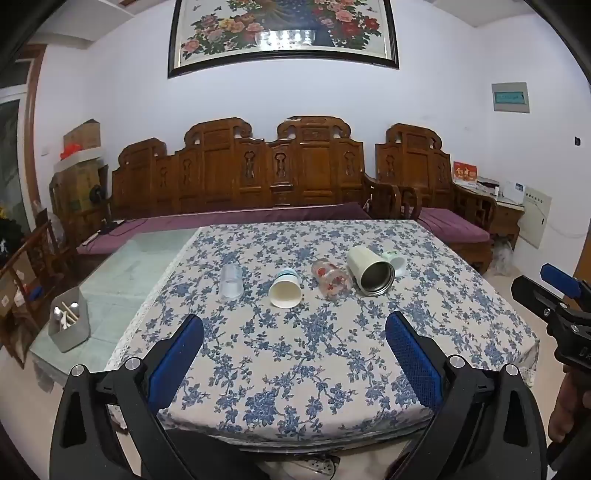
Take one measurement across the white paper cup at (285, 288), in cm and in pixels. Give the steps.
True span: about 6.8 cm
Opposite edges: (268, 291), (300, 286)
Apparent span = sqrt((300 - 268)^2 + (291 - 286)^2) = 32 px
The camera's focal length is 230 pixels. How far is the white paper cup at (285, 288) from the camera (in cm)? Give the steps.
Depth = focal length * true span / apparent span = 230 * 6.8 / 32 = 48.9 cm
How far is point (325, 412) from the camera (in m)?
0.269
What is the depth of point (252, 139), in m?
1.449
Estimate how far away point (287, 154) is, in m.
1.481
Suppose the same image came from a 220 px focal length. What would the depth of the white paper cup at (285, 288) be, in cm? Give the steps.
Depth = focal length * true span / apparent span = 220 * 6.8 / 32 = 46.8 cm
